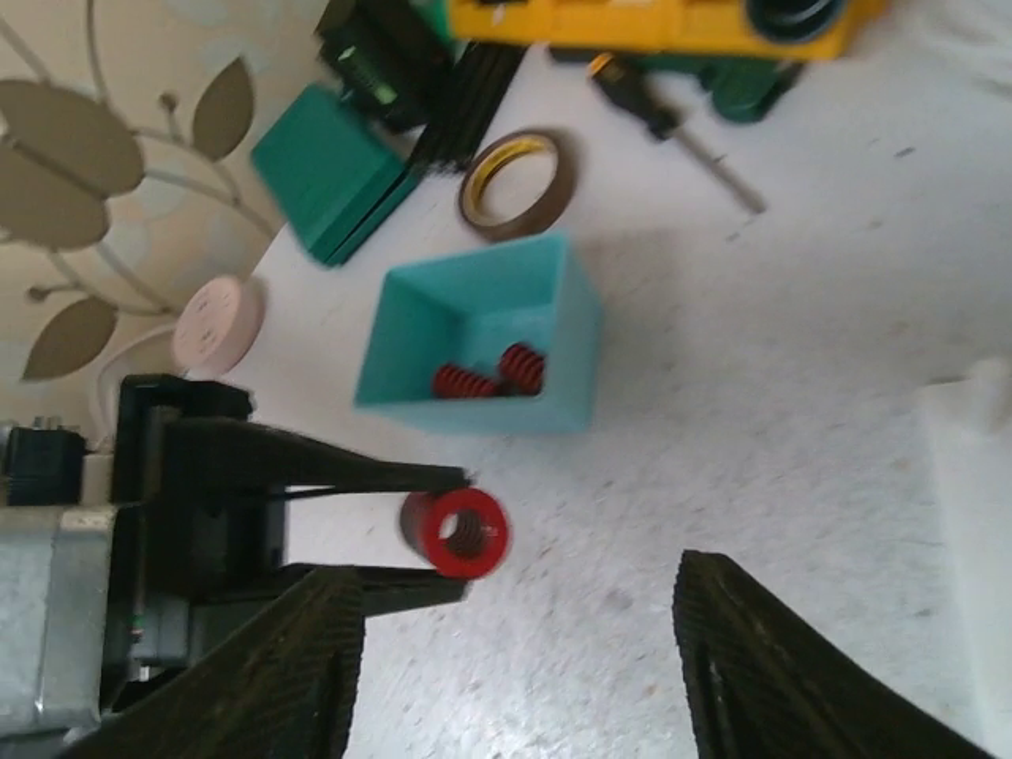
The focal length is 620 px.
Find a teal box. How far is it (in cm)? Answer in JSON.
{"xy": [490, 339], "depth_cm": 44.8}
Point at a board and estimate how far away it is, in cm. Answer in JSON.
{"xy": [970, 475], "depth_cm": 27.4}
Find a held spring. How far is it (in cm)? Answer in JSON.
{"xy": [460, 528], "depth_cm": 20.7}
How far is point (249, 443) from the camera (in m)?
0.182
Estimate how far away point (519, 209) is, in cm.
48.3
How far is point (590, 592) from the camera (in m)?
0.345
